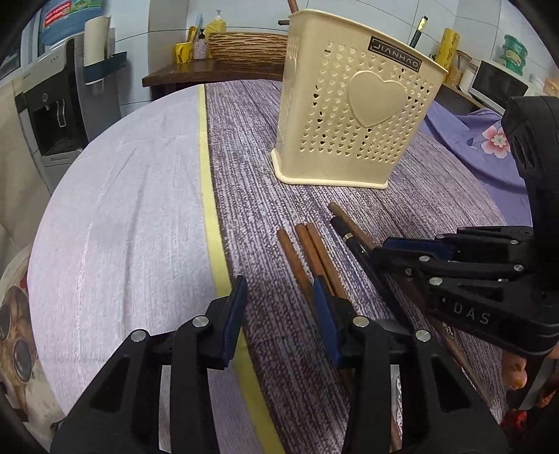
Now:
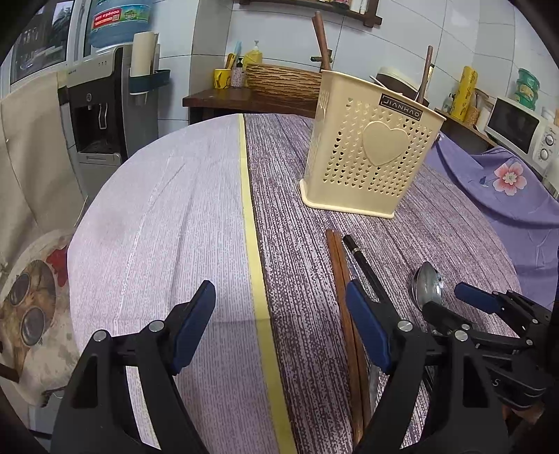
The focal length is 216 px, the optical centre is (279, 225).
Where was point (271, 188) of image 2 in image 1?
[236, 164]
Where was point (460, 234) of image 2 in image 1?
[459, 201]
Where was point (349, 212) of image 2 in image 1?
[335, 185]
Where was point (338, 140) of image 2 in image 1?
[316, 96]
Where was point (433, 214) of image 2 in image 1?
[428, 180]
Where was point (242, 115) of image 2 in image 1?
[203, 85]
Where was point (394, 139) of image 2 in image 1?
[388, 94]
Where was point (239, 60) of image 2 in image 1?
[201, 32]
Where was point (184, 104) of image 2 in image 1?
[144, 84]
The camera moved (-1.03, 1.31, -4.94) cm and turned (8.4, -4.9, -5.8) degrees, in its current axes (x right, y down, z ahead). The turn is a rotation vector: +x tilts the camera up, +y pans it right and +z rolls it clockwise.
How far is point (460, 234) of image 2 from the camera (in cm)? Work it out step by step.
Same point in image 1: (459, 201)
Lens distortion: too large to triangulate
Depth by eye ≈ 27.7 cm
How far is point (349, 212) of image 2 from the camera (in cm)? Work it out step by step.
Same point in image 1: (335, 185)
Lens distortion: small
Without the rotation = (335, 185) rotated by (-8.4, 4.9, 5.8) degrees = (356, 223)
Parallax in y = 223 - 212 = 11 px
Pixels from centre = 223 - 225 = -2 px
Depth = (focal length · move down - pixels from centre · move ahead) / parallax = (216 · 1.31 - (-2) · (-4.94)) / 11 = (282.96 - 9.88) / 11 = 273.08 / 11 = 24.8 cm
